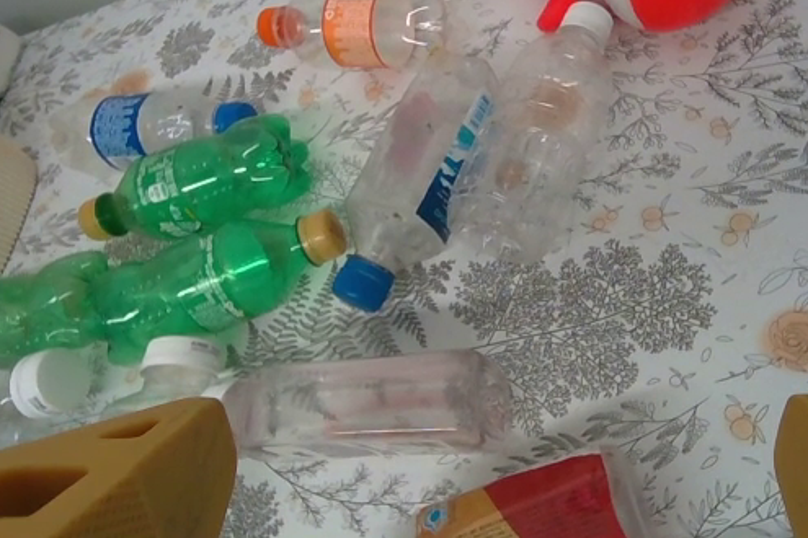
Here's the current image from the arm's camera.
To reach the blue cap near (x=363, y=284), the white cap near (x=51, y=382) would have to move horizontally in the image, toward the right.
Horizontal side of the fingertips where the green bottle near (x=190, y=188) appears: left
the on-screen vertical direction for getting the blue cap near (x=363, y=284) to the white cap near (x=51, y=382) is down
The white cap near (x=51, y=382) is the target; the vertical direction the green bottle needs to travel in the image is down.
